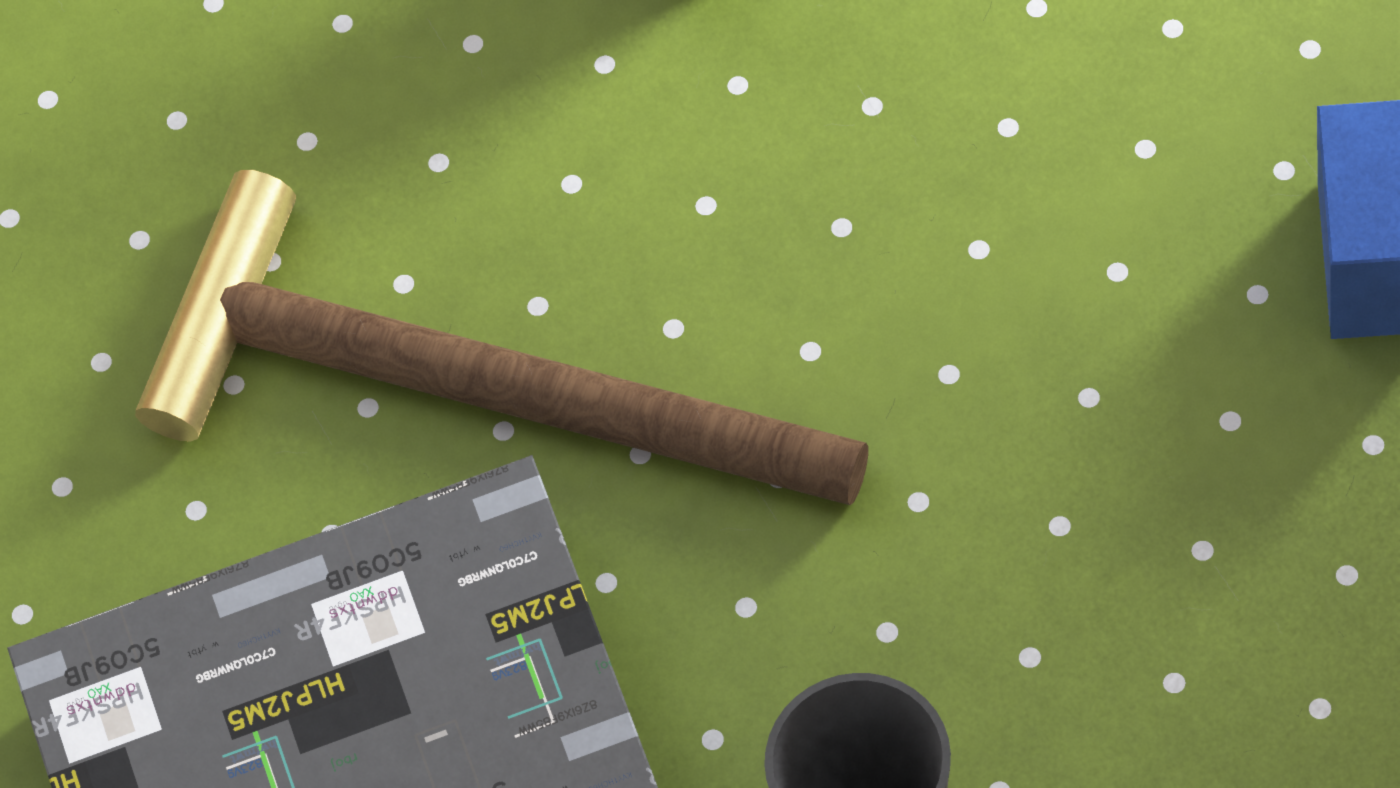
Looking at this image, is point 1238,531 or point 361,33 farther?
point 361,33

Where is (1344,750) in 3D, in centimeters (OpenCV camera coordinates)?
(24.2, 13.4, 199.0)

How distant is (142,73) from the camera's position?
7.140 feet

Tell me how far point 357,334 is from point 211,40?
0.169 metres

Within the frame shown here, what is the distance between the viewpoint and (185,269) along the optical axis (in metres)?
2.134

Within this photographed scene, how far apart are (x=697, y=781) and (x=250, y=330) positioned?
0.854ft

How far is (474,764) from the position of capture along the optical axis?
6.432 ft

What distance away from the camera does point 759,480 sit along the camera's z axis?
2.055 metres

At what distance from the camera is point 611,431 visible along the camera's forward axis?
2.061 m

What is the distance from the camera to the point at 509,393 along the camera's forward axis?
2069 millimetres

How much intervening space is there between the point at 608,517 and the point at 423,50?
227 mm

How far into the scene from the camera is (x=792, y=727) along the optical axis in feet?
6.349

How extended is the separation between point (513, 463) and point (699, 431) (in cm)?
8.1

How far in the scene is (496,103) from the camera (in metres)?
2.152

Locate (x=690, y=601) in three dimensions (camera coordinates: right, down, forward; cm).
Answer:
(-0.4, 8.0, 204.6)

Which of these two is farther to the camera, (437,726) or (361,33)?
(361,33)
